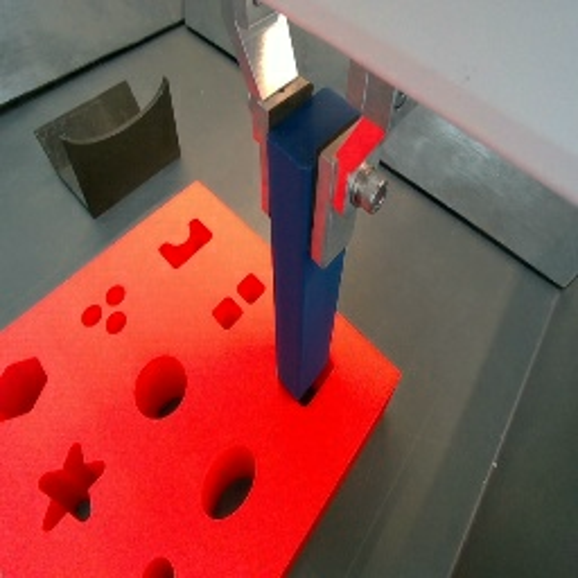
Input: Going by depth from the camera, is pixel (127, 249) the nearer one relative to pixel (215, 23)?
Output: yes
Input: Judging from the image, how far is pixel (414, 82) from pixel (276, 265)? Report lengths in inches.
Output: 3.9
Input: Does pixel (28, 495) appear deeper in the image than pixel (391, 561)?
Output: no
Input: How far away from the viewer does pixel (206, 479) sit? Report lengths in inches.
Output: 8.4
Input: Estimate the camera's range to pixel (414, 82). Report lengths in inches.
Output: 2.8
